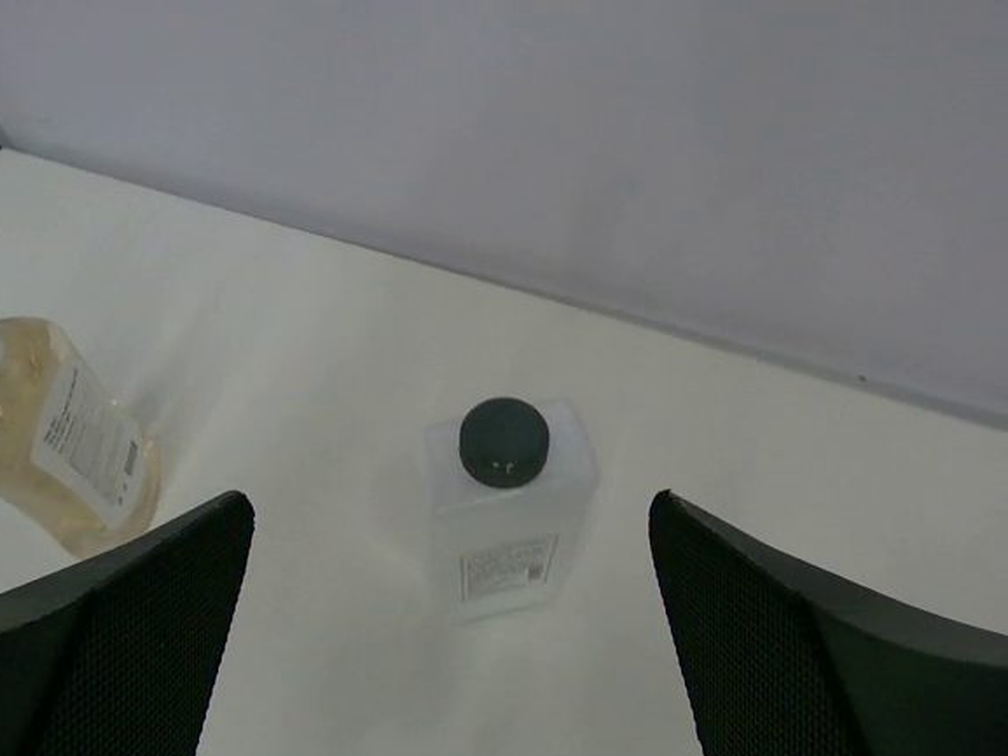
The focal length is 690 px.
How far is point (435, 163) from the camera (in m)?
0.478
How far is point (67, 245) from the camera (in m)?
0.583
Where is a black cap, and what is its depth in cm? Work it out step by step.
Pixel: (505, 435)
Endpoints: (460, 443), (549, 443)
Apparent size = 549 - 460 = 89 px
Actual size ≈ 3.5 cm
Depth = focal length · actual size / apparent size = 690 · 3.5 / 89 = 27.1 cm
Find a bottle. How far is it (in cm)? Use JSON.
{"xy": [23, 423], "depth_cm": 32.8}
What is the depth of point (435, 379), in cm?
49.8
